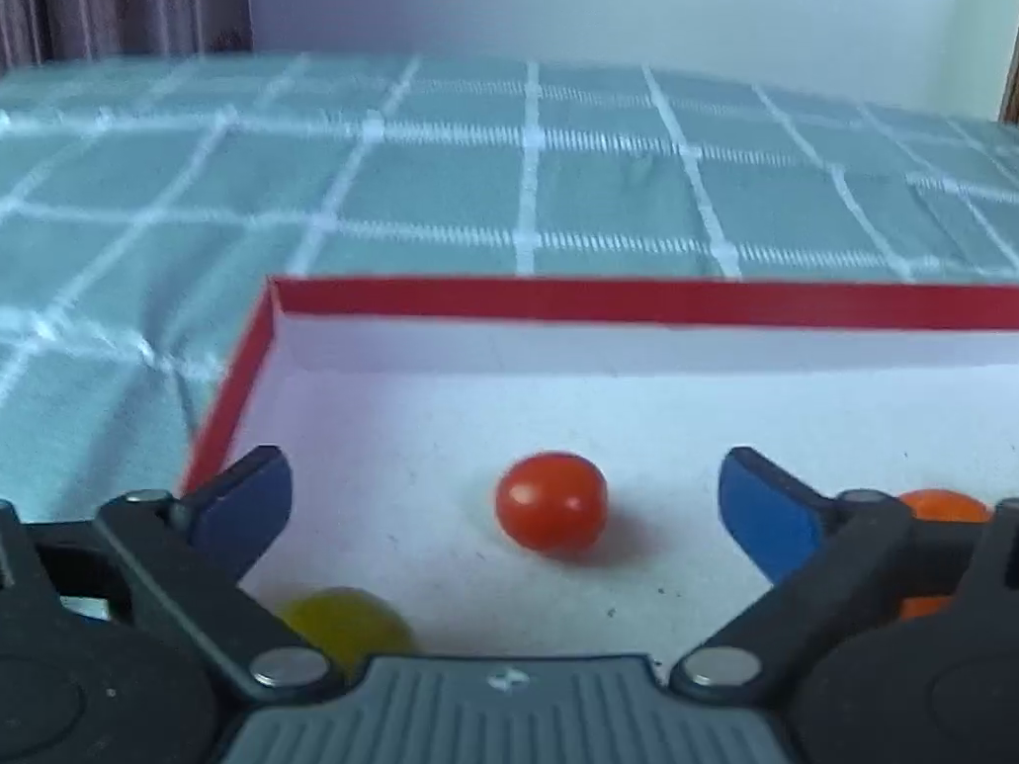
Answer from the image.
Which appears later when sweeping across the photo from left to right, the yellow fruit at pixel x=343, y=621 or the red tomato at pixel x=551, y=502? Answer in JSON.
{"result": "the red tomato"}

Which direction of camera yaw, left or right, would bring the shallow red-rimmed white tray at pixel x=667, y=301 closer to the middle of the image? Answer in JSON.
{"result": "right"}

Which way does the red tomato at pixel x=551, y=502 slide in the picture if it's pulled away from the yellow fruit at pixel x=343, y=621, right or left? Answer in JSON.
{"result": "right"}

With a dark bar growing down from the image's top, would the yellow fruit at pixel x=343, y=621 stay uncovered longer than the red tomato at pixel x=551, y=502? Answer in JSON.
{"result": "yes"}

